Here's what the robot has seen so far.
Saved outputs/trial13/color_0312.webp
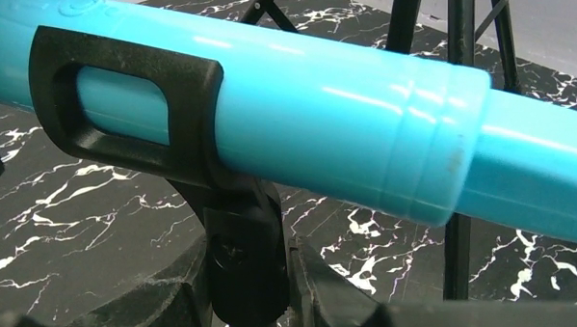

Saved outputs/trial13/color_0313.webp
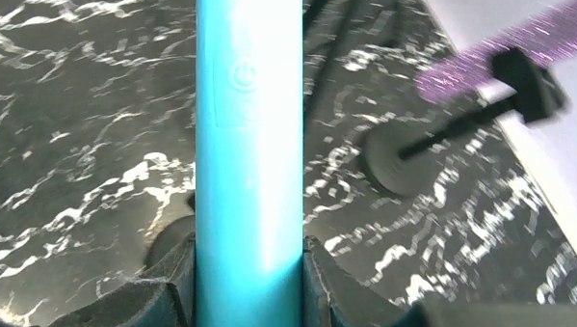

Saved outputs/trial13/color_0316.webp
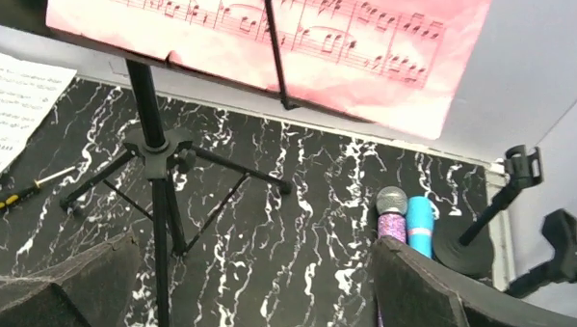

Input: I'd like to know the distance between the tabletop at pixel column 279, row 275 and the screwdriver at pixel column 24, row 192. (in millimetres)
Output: 429
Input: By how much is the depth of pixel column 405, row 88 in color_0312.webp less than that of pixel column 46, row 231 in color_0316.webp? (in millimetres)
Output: 546
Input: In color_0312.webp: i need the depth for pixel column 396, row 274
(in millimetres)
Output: 300
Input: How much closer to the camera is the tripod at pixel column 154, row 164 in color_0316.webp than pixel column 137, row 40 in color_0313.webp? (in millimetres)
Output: 77
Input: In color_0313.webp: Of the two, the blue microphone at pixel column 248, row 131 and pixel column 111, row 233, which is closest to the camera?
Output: blue microphone at pixel column 248, row 131
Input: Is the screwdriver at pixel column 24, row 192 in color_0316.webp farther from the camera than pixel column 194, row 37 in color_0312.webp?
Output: yes
